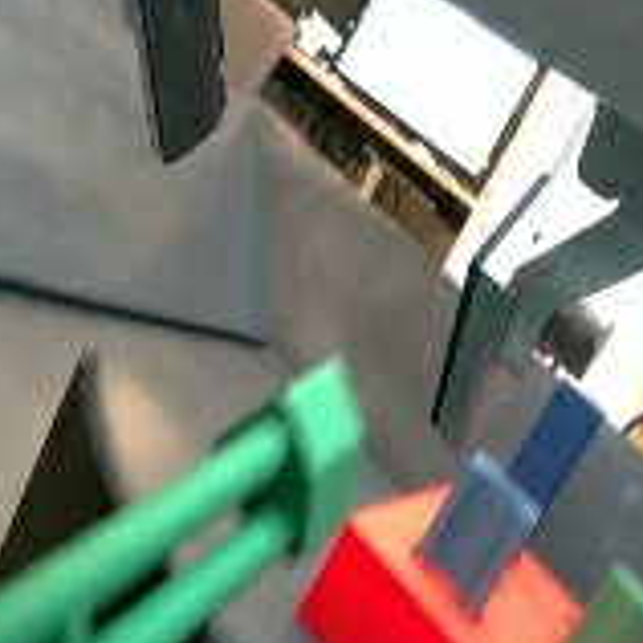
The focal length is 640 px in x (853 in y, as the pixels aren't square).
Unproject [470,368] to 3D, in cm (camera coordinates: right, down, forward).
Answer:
(2.5, 0.6, 10.9)

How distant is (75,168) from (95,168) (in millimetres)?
19

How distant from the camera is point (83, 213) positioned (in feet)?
1.41

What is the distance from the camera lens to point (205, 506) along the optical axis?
15.7 cm

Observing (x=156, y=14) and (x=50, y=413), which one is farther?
(x=50, y=413)

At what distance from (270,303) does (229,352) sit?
106mm

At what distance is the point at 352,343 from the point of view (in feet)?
2.04

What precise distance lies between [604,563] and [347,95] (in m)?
1.82

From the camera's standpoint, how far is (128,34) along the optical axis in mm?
510

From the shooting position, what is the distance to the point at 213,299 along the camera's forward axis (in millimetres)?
562

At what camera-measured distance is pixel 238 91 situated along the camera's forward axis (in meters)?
0.66

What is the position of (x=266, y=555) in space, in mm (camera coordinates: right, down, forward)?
(-16, 50, 178)

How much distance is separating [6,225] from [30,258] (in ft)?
0.07

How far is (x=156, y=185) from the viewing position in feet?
1.67

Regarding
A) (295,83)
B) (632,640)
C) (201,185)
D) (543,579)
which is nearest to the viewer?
(632,640)

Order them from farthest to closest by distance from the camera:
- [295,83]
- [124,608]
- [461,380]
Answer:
1. [295,83]
2. [124,608]
3. [461,380]

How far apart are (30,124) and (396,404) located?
1.167 ft

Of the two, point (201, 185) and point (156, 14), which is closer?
point (156, 14)

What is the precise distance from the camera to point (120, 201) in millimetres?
466

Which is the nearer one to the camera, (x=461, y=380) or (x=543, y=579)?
(x=461, y=380)

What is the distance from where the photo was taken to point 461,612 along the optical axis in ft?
1.04

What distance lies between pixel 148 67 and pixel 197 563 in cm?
9.5

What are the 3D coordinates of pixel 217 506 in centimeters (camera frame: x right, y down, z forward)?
(-2.7, 3.6, 16.0)
